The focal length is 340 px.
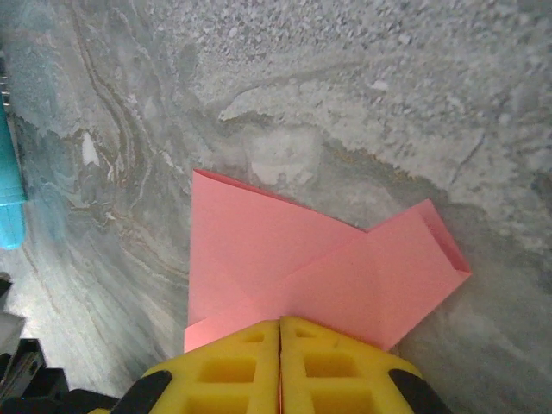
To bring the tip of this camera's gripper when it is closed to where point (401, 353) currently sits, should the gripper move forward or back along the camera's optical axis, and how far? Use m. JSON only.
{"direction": "back", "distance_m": 0.018}

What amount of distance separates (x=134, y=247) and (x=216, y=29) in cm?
10.5

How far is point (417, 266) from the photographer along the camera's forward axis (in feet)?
0.221

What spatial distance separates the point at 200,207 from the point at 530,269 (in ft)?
0.301

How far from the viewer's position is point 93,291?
8.11 inches

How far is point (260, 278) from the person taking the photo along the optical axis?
0.100m

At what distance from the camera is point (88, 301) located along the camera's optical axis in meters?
0.215

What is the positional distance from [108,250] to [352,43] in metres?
0.163

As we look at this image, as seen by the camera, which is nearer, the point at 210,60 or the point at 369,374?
the point at 369,374

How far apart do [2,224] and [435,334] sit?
0.320 metres

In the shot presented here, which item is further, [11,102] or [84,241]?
[11,102]

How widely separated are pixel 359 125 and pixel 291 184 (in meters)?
0.024

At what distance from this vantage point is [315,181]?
8.4 centimetres

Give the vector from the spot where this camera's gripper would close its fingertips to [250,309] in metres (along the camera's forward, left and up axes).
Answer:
(0.011, 0.009, 0.004)

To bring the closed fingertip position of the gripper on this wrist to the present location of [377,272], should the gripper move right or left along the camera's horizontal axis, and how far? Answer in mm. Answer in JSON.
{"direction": "right", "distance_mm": 21}

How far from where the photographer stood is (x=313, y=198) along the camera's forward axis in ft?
0.278

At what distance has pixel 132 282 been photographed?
0.541ft

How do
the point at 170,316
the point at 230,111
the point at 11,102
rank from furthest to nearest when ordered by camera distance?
the point at 11,102, the point at 170,316, the point at 230,111

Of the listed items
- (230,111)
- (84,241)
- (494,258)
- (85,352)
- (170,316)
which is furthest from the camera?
(85,352)

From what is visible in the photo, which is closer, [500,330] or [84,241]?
[500,330]

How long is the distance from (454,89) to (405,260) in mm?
34

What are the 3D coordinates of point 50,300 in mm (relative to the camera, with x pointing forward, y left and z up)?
(282, 192, -79)

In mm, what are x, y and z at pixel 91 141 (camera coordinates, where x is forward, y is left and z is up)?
(172, 95, 34)

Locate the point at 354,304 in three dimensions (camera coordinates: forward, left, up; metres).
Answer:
(0.079, -0.018, -0.023)

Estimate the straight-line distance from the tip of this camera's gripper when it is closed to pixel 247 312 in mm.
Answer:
17

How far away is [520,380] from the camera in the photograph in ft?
0.198

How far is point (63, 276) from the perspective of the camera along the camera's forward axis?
9.66 inches
